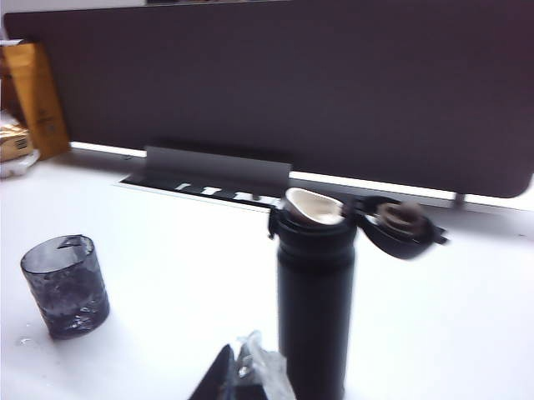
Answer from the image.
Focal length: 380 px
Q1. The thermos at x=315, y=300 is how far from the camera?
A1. 28.1 centimetres

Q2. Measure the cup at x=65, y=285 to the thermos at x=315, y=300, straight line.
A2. 29.0 centimetres

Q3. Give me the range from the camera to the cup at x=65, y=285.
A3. 41.5 centimetres

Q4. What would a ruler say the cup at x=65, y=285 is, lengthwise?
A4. 12.0 centimetres

